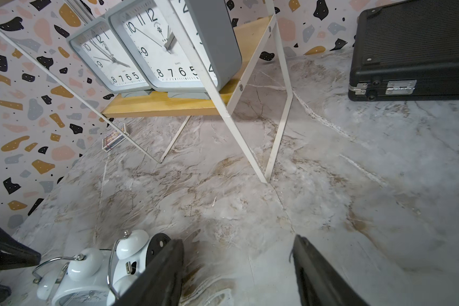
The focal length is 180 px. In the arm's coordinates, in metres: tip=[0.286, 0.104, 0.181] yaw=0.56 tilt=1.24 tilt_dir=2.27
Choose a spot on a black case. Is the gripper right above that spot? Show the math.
Black case: at (426, 54)
Going straight down, the gripper lands at: (292, 290)
Error right in the image ~ 0.244 m
Error up in the image ~ 0.234 m
Image right, in the arm's axes = (cos(yaw), sin(yaw)) = (cos(0.56), sin(0.56)) = (0.847, 0.531)
Image up, in the arm's axes = (-sin(yaw), cos(yaw)) = (-0.531, 0.847)
Move = error right * image right + error up * image up = 0.244 * (0.847, 0.531) + 0.234 * (-0.531, 0.847) = (0.082, 0.328) m
Goal = tip + move = (0.286, 0.104) + (0.082, 0.328) = (0.368, 0.432) m
Distance to move = sqrt(0.082**2 + 0.328**2) = 0.338 m
Lined up (within 0.02 m)? 0.338 >= 0.02, so no
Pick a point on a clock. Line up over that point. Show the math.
Clock: at (95, 43)
Going straight down, the gripper lands at: (292, 290)
Error right in the image ~ -0.199 m
Error up in the image ~ 0.252 m
Image right, in the arm's axes = (cos(yaw), sin(yaw)) = (cos(0.56), sin(0.56)) = (0.847, 0.531)
Image up, in the arm's axes = (-sin(yaw), cos(yaw)) = (-0.531, 0.847)
Move = error right * image right + error up * image up = -0.199 * (0.847, 0.531) + 0.252 * (-0.531, 0.847) = (-0.302, 0.108) m
Goal = tip + move = (0.286, 0.104) + (-0.302, 0.108) = (-0.016, 0.212) m
Distance to move = sqrt((-0.302)**2 + 0.108**2) = 0.321 m
Lined up already (within 0.02 m)? 0.321 >= 0.02, so no
